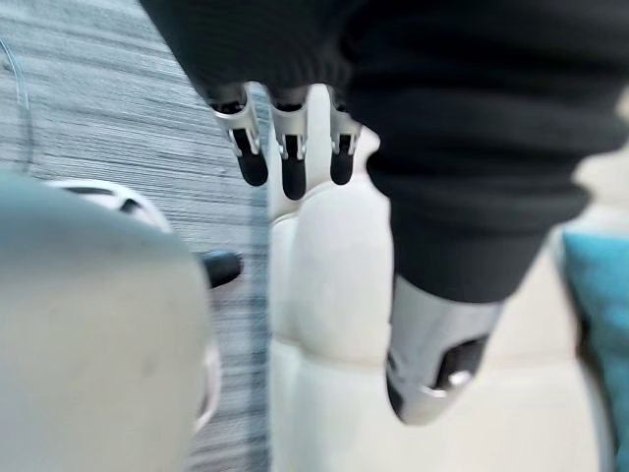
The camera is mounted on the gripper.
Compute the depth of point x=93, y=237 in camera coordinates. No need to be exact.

About 6 in.

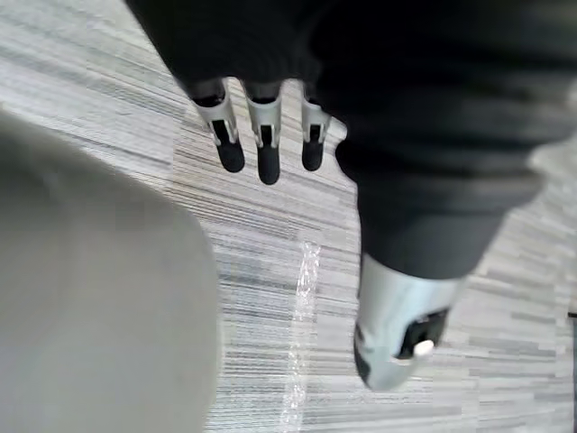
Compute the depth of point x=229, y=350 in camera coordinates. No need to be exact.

About 21 in.

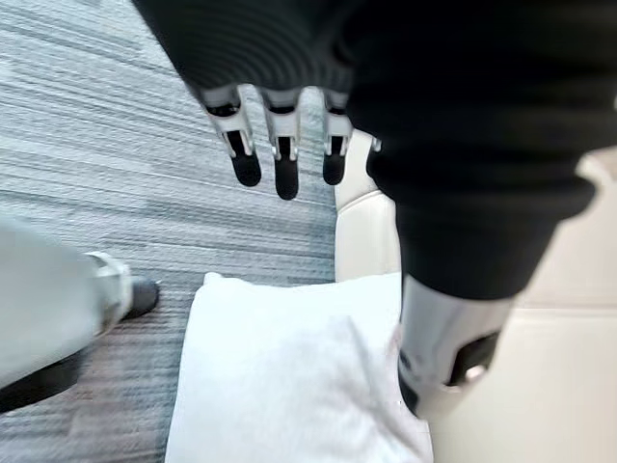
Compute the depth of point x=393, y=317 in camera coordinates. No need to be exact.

About 10 in.

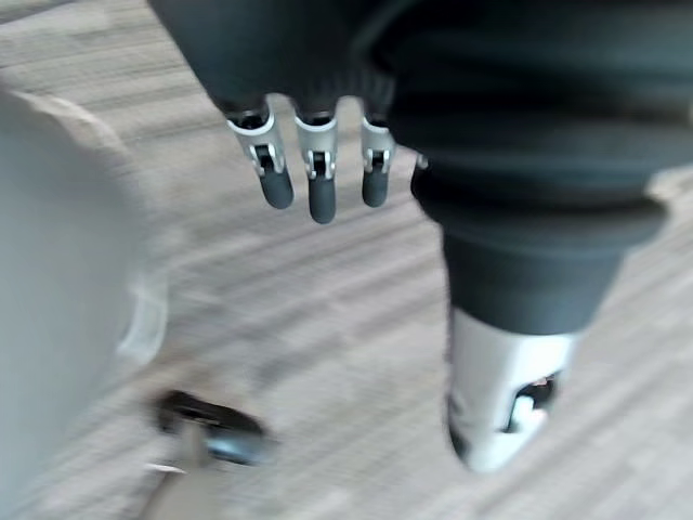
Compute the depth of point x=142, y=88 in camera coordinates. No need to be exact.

About 22 in.

